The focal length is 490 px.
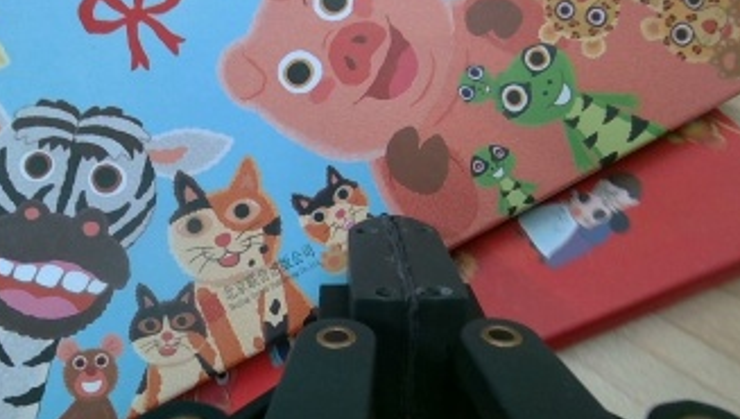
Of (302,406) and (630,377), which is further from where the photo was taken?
(630,377)

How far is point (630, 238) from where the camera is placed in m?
0.114

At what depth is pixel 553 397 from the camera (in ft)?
0.180

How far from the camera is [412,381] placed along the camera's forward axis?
0.073 metres

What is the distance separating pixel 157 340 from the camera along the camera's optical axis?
11.4 cm

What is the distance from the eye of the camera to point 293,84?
0.108 metres

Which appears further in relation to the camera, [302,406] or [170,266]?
[170,266]

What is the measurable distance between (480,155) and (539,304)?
0.127ft

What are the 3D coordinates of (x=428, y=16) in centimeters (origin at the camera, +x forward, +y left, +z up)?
(12.4, -1.4, 4.8)

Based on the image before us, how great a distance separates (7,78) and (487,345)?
12.8cm

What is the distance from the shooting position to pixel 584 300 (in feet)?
0.358

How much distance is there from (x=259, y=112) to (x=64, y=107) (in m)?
0.052

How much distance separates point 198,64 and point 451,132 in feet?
0.203

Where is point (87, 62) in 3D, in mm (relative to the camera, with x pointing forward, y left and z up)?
(119, 70, 36)

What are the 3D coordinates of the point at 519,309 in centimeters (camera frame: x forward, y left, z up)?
(11.1, -3.3, -2.2)

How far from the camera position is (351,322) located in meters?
0.069

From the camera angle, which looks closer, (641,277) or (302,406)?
(302,406)

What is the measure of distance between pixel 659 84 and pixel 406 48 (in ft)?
0.212

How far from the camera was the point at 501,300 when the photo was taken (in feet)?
0.373

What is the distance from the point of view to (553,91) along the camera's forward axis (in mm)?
126

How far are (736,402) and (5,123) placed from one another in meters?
0.174
